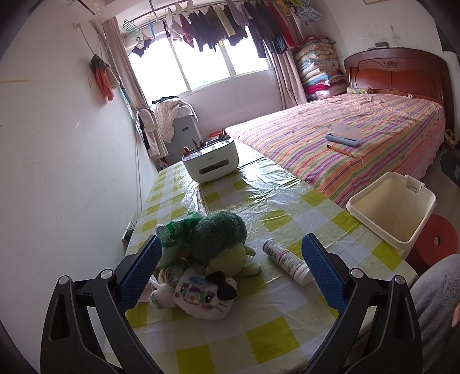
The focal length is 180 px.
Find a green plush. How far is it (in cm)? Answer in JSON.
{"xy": [218, 238], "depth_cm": 25.1}
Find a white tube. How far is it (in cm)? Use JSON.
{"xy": [297, 269], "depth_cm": 21.8}
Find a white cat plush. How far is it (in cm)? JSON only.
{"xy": [206, 297], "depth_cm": 21.0}
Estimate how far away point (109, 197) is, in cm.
76.3
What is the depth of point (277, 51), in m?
2.066
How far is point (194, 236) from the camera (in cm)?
25.5
